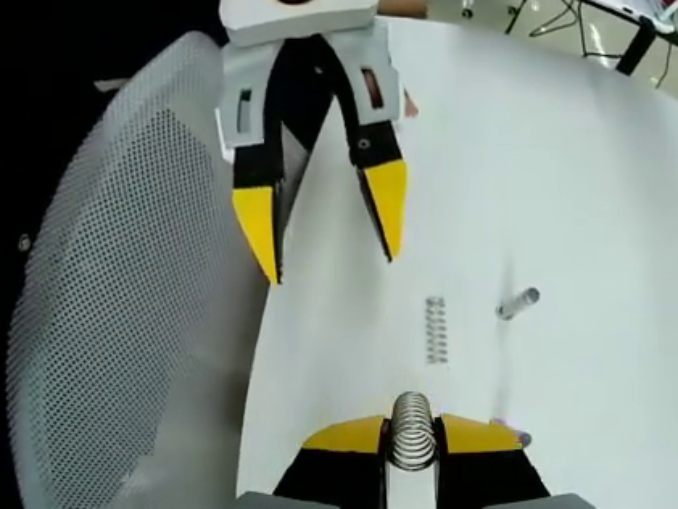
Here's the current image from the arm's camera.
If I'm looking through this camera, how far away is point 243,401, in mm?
I'd estimate 287 mm.
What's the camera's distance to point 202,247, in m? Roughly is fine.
0.27 m from the camera.
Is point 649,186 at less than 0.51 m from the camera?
yep
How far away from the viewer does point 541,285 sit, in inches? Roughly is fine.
Its depth is about 10 in.
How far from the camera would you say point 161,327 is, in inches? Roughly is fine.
The depth is 9 in.
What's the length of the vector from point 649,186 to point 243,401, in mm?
Just about 505 mm.
